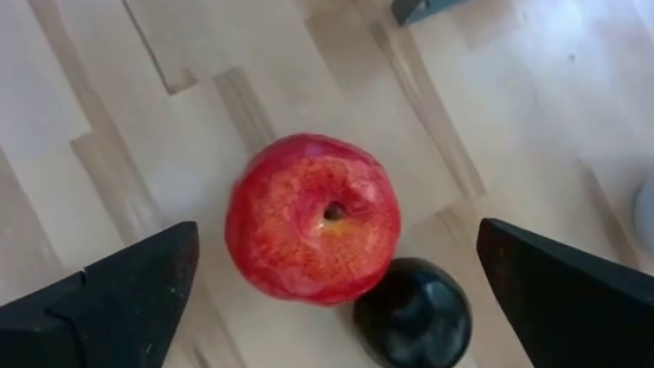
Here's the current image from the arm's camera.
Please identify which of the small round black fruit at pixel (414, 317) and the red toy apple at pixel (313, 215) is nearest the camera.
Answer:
It looks like the red toy apple is nearer.
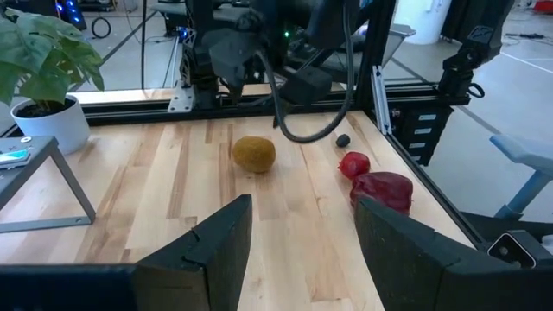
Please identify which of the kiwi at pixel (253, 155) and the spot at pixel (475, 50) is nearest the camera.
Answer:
It looks like the kiwi at pixel (253, 155) is nearer.
